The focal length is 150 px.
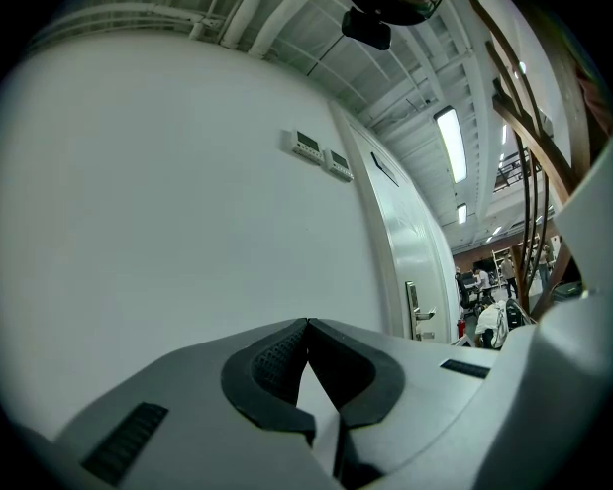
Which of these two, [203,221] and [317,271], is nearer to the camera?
[203,221]

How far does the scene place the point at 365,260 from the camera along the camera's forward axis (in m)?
0.337

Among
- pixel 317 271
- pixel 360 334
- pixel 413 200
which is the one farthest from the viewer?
pixel 413 200

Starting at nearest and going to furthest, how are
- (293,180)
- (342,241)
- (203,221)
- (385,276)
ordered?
(203,221)
(293,180)
(342,241)
(385,276)

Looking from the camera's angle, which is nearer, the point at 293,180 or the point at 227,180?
the point at 227,180

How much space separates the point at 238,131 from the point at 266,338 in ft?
1.088

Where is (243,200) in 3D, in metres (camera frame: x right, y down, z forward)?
(-0.090, -0.064, 0.199)

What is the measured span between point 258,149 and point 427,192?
3.266m

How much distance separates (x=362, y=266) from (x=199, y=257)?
0.998 feet

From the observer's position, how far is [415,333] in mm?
409

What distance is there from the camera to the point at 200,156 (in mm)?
176

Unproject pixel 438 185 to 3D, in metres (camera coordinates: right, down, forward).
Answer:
(2.428, -1.107, 2.138)

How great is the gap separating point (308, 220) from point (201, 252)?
0.580 ft

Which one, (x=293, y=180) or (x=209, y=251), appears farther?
(x=293, y=180)

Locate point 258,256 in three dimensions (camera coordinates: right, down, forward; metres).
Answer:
(-0.062, 0.015, 0.188)

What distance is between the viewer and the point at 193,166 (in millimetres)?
166

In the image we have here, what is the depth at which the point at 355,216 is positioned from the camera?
371 millimetres

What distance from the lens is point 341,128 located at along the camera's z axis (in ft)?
1.876

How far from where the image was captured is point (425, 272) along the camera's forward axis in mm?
696

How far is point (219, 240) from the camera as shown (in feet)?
0.538

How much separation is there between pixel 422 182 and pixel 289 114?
2771mm

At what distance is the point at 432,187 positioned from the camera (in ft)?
7.193

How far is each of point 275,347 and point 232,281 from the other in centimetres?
11.5
